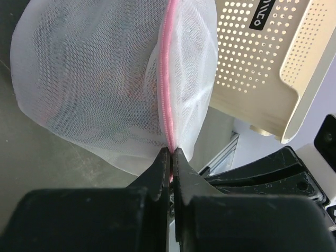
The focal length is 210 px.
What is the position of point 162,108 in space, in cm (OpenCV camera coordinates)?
(-0.4, -1.1, 12.8)

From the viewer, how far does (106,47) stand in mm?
131

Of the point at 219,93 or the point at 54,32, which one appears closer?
the point at 54,32

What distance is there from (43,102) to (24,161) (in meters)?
0.127

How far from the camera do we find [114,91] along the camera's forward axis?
13.4cm

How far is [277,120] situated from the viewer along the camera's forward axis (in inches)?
11.71

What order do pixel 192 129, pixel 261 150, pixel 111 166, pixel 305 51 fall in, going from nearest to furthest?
pixel 192 129
pixel 111 166
pixel 305 51
pixel 261 150

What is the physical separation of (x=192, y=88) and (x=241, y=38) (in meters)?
0.226

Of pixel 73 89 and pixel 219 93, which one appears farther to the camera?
pixel 219 93

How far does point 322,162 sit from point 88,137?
0.669 ft

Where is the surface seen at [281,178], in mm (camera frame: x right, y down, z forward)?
(101, 47, 182)

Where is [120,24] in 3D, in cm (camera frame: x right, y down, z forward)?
(-3.0, -6.4, 13.0)

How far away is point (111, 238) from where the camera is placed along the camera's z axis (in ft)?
0.097

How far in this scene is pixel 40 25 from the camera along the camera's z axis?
142mm

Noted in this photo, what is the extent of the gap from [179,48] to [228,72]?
236 millimetres

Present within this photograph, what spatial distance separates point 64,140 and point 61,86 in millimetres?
141

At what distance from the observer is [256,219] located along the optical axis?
30 millimetres

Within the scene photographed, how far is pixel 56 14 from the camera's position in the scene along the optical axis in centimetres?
14.2

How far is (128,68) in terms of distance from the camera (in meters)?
0.131

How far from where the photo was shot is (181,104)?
0.463 feet

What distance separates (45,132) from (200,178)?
0.701ft

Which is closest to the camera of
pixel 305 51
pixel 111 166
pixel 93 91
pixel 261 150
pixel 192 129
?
pixel 93 91

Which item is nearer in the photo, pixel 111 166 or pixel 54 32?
pixel 54 32
